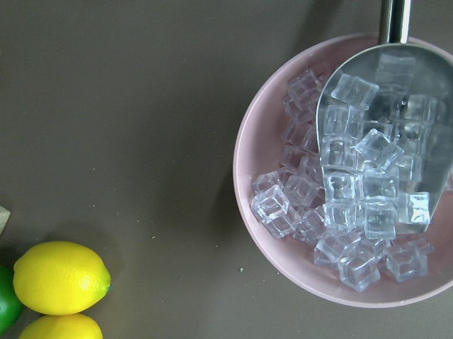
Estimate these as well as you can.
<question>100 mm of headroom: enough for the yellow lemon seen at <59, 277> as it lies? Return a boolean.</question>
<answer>true</answer>
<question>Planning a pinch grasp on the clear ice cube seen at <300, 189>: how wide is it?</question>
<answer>29 mm</answer>
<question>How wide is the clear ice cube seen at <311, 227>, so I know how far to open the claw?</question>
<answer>20 mm</answer>
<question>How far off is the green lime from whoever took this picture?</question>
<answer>323 mm</answer>
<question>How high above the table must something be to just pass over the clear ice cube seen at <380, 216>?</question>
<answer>93 mm</answer>
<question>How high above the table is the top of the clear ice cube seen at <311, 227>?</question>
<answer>70 mm</answer>
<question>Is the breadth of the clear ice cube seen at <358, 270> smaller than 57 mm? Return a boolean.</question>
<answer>true</answer>
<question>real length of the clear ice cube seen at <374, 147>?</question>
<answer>29 mm</answer>
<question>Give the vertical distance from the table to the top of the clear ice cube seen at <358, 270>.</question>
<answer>82 mm</answer>
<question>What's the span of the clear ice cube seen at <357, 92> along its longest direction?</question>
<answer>30 mm</answer>
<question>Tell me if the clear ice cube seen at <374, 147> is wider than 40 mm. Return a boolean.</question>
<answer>false</answer>
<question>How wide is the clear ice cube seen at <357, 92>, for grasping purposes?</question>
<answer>21 mm</answer>
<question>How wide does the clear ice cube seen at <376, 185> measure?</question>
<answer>25 mm</answer>
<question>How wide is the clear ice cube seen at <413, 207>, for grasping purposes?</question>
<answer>22 mm</answer>
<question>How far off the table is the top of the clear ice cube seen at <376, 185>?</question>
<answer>93 mm</answer>
